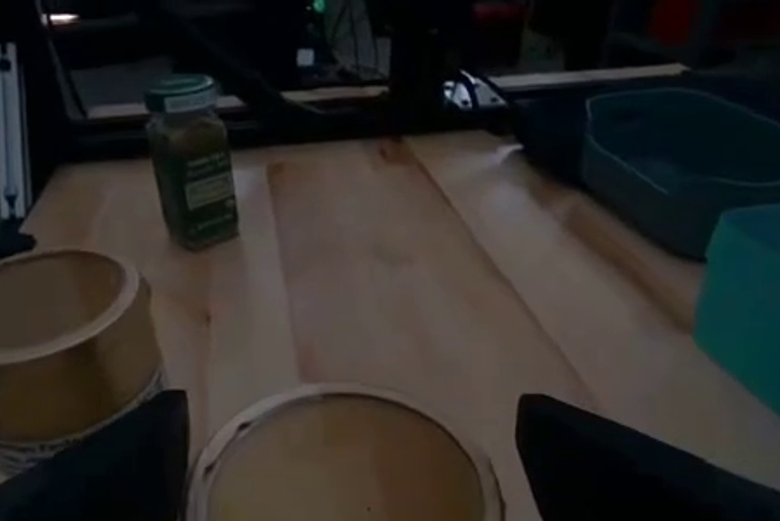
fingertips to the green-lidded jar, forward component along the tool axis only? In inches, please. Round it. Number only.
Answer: 11
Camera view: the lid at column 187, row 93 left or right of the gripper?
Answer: left
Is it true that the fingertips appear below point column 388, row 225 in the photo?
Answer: yes
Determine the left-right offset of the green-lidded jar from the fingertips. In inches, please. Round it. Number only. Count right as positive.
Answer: -3
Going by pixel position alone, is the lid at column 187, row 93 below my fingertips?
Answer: no
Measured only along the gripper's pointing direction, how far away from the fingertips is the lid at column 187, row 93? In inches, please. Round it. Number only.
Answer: 11
